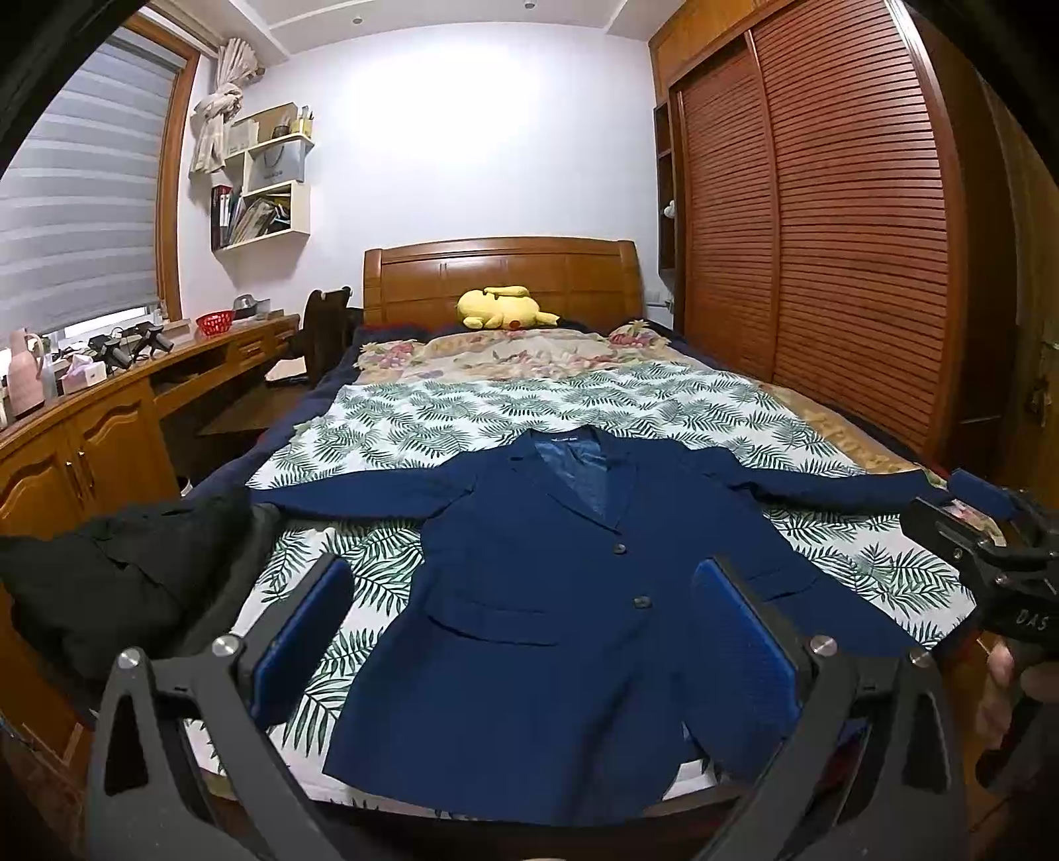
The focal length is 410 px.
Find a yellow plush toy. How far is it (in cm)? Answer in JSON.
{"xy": [502, 307], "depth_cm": 179.2}
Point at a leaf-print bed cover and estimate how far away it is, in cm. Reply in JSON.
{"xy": [529, 411], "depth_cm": 98.1}
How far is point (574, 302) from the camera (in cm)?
198.6
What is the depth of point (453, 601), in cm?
36.2
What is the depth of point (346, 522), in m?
0.521
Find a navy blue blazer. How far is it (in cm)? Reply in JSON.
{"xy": [549, 596], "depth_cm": 39.2}
